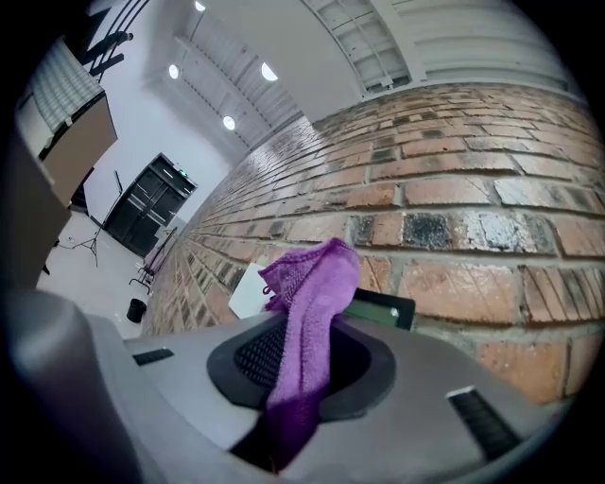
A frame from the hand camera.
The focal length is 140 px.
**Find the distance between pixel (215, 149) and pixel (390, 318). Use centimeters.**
approximately 650.1 cm

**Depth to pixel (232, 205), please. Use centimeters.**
approximately 70.9 cm

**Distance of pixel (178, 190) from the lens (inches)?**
approximately 149.3 in

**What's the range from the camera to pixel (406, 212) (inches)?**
approximately 5.7 in

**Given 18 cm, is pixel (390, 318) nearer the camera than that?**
yes

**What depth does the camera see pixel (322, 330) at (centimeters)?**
approximately 8.0 cm

